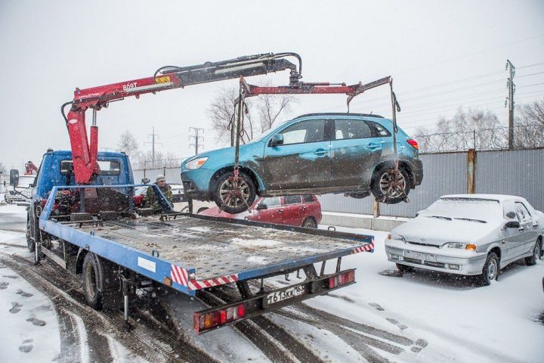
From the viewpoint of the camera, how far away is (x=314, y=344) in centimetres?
378

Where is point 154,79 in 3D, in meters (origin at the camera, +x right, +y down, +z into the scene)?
(-1.83, -1.60, 5.74)

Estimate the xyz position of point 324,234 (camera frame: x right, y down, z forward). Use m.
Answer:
(0.68, 0.69, 4.75)

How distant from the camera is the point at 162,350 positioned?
3.64 m

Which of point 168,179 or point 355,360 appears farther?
point 168,179

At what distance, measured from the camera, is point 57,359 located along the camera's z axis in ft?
11.2

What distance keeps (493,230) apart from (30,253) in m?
9.20

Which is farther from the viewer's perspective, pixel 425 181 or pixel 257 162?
pixel 425 181

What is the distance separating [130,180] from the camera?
7668 millimetres

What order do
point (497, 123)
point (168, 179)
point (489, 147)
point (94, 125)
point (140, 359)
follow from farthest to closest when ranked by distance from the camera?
point (497, 123), point (168, 179), point (489, 147), point (94, 125), point (140, 359)

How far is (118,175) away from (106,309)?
11.3ft

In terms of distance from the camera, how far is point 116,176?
24.5ft

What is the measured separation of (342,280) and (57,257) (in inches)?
175

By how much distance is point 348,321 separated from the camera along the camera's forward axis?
4422 millimetres

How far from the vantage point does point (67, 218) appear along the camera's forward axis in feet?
19.5

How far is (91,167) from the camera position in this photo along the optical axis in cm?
644

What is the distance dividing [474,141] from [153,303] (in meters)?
10.5

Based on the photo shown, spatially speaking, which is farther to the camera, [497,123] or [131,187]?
[497,123]

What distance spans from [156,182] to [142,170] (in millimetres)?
16210

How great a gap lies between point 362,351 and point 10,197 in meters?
25.5

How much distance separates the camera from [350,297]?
5.28 metres

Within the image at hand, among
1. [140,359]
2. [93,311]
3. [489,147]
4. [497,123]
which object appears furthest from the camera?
[497,123]

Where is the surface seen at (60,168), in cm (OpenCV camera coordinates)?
(-404, -25, 702)
